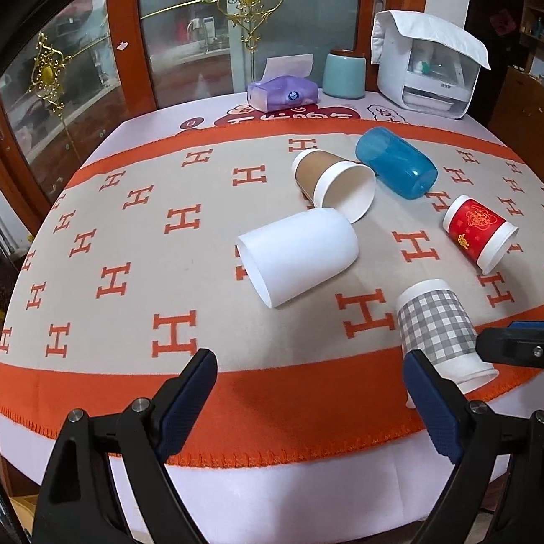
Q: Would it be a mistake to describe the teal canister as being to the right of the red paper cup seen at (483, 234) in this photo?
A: yes
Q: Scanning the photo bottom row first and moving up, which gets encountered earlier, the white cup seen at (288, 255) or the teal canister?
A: the white cup
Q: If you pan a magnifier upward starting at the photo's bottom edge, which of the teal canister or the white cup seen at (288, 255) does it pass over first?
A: the white cup
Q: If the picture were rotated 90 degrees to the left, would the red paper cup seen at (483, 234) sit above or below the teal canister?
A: above
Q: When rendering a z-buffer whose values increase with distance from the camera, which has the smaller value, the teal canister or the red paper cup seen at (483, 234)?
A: the red paper cup
